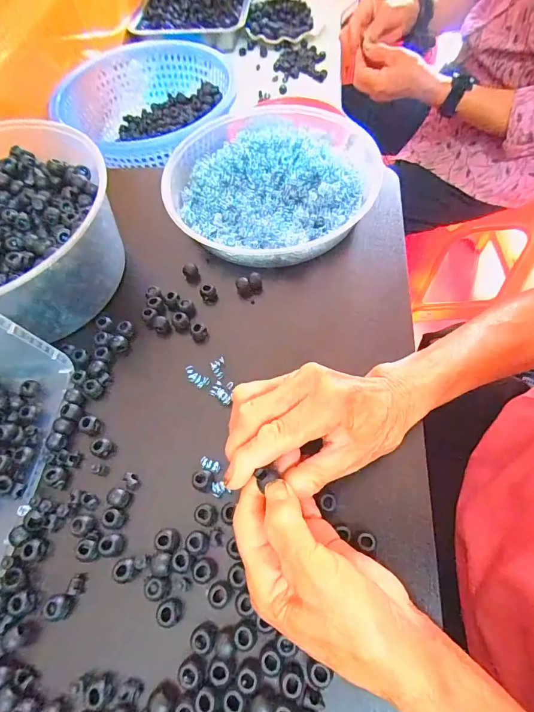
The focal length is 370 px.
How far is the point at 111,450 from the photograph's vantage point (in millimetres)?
303

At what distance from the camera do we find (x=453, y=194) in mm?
690

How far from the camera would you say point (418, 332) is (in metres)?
1.101

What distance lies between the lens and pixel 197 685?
0.731ft

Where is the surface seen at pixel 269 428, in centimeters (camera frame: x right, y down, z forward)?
(0.1, 4.3, 22.1)

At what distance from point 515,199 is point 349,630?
32.16 inches

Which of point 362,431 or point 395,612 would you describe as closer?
point 395,612

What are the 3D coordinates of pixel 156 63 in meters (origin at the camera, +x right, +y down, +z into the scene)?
(-0.193, -0.511, 0.643)

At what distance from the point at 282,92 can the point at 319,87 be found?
74 mm

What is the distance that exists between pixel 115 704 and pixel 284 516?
0.163 m

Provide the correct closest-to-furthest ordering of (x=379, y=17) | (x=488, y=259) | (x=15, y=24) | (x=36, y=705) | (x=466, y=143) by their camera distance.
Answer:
(x=36, y=705) → (x=379, y=17) → (x=466, y=143) → (x=15, y=24) → (x=488, y=259)

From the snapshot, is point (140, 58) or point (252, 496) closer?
point (252, 496)

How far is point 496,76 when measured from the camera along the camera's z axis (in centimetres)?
63.2

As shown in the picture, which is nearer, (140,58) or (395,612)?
(395,612)

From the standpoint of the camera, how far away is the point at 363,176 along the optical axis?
0.393 meters

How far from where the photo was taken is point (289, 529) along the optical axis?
7.72 inches

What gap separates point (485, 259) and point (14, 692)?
1.561 meters

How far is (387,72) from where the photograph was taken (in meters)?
0.604

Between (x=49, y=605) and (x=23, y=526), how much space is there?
58 mm

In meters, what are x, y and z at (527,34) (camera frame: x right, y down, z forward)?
(0.392, -0.485, 0.556)

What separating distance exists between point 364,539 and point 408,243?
0.713 meters

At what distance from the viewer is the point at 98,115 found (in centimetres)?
64.2

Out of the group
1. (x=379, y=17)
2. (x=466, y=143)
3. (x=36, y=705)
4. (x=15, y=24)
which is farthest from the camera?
(x=15, y=24)
